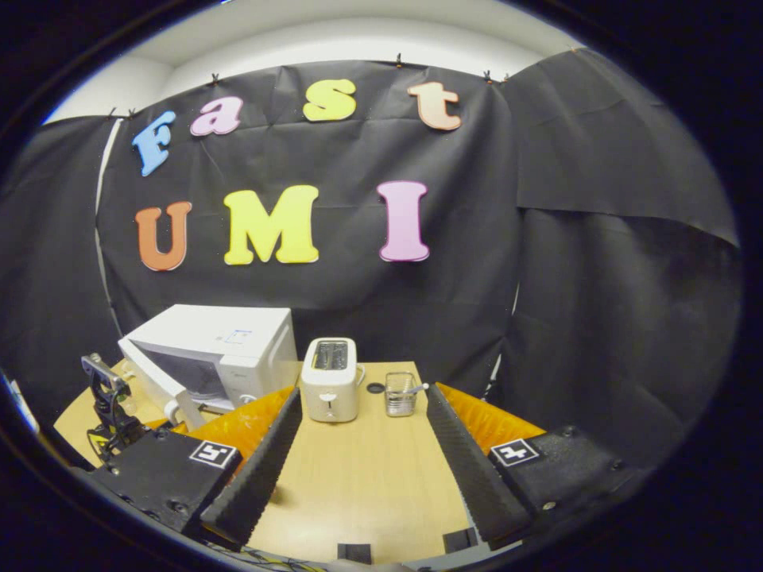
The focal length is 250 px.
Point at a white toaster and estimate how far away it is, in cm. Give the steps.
Position in the image: (329, 384)
Endpoints: (301, 380), (362, 380)
Size in pixels = 362 - 301 = 61 px
Actual size ≈ 14.2 cm
Distance = focal length × actual size / size in pixels = 250 × 14.2 / 61 = 58.2 cm
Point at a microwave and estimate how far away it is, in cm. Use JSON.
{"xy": [209, 352], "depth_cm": 46.2}
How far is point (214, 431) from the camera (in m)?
0.085
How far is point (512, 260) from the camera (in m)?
0.824
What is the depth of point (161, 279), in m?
0.858
